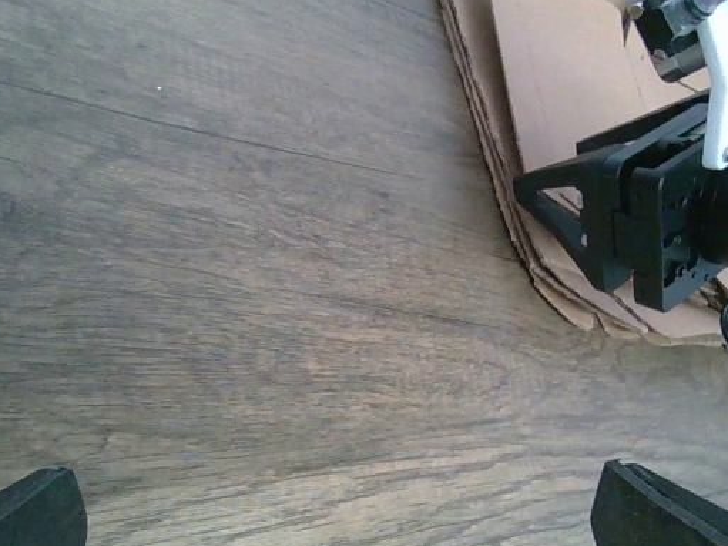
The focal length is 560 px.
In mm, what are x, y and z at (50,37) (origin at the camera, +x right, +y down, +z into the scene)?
(-115, -87, 202)

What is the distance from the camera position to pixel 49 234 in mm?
171

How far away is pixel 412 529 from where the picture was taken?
20.8 cm

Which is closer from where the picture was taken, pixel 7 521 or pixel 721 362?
pixel 7 521

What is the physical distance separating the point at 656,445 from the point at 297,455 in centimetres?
24.6

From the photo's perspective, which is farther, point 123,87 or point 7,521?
point 123,87

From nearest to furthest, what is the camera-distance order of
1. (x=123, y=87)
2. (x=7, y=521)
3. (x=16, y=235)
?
(x=7, y=521)
(x=16, y=235)
(x=123, y=87)

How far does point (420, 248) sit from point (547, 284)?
0.296ft

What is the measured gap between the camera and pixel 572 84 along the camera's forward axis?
0.406 meters

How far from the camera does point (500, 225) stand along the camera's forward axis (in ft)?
1.081

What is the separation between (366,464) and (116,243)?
0.394ft

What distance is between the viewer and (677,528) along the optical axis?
7.3cm

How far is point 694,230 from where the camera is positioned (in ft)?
0.784

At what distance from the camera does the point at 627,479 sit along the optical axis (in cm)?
8.6

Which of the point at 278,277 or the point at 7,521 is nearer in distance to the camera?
the point at 7,521

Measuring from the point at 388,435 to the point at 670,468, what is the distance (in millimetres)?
213

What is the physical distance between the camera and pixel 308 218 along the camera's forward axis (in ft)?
0.792

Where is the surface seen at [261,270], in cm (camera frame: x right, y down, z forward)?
(-4.0, -0.1, 21.6)

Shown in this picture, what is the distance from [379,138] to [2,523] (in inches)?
9.98

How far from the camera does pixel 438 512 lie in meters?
0.218

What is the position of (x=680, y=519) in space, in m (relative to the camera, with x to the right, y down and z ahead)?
(0.041, 0.032, 0.072)

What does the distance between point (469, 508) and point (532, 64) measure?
291 mm

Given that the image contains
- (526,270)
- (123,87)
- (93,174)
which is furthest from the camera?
(526,270)
